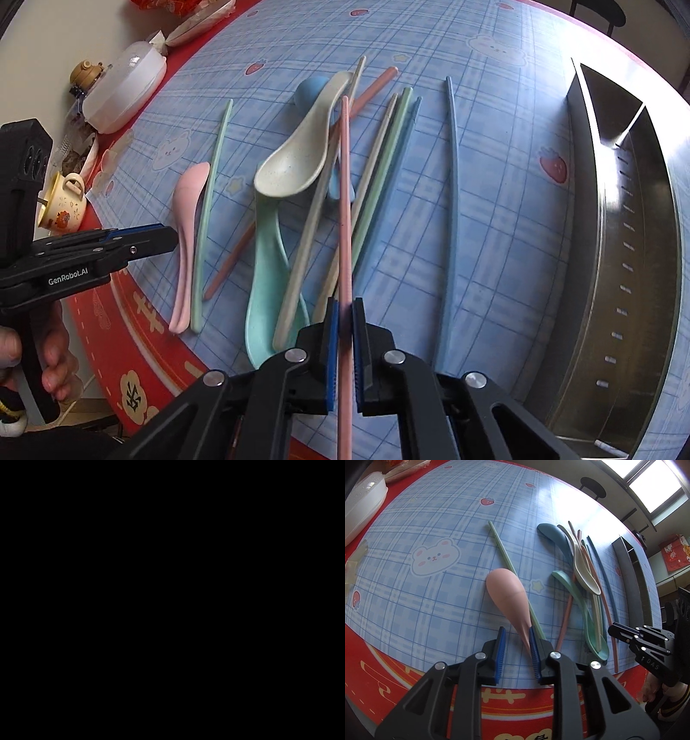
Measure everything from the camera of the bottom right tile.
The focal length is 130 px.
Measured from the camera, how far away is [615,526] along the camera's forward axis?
37.0 centimetres

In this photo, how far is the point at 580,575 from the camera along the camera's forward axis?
155 millimetres

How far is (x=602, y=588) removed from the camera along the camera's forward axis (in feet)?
0.694

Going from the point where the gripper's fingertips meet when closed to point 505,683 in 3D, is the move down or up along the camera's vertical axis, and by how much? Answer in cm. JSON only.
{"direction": "down", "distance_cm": 5.8}

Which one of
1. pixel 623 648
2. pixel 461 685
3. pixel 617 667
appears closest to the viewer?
pixel 461 685

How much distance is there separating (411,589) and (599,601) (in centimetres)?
27.1

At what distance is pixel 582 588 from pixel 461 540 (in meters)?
0.190

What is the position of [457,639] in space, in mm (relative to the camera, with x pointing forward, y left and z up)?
(122, 62, -41)

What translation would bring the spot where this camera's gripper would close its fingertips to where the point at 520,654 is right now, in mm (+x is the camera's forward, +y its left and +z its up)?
(6, -3, -27)

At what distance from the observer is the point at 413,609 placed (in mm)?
114

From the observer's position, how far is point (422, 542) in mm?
135

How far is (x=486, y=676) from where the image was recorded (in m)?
0.063

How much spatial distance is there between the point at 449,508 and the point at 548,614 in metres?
0.229

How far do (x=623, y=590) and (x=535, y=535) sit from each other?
242 millimetres

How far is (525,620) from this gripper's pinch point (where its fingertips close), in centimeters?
1.5

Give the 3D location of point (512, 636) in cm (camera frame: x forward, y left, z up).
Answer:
(14.0, 0.5, -4.1)

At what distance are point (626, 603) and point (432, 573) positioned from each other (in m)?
0.370

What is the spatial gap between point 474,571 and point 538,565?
0.085m

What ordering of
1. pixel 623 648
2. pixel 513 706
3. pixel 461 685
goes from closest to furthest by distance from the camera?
1. pixel 461 685
2. pixel 513 706
3. pixel 623 648

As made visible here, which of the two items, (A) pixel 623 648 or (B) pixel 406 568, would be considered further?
(A) pixel 623 648

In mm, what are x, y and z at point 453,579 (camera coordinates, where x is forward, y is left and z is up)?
(137, 72, 21)

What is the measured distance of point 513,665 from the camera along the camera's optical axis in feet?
0.430

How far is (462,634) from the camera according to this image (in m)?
0.125

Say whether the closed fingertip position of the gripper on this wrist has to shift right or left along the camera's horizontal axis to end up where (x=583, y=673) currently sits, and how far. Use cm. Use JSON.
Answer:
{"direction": "right", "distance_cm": 4.1}

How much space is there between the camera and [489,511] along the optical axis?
18.2 cm

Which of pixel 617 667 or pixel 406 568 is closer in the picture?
pixel 406 568

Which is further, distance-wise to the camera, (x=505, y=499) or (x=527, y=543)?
(x=505, y=499)
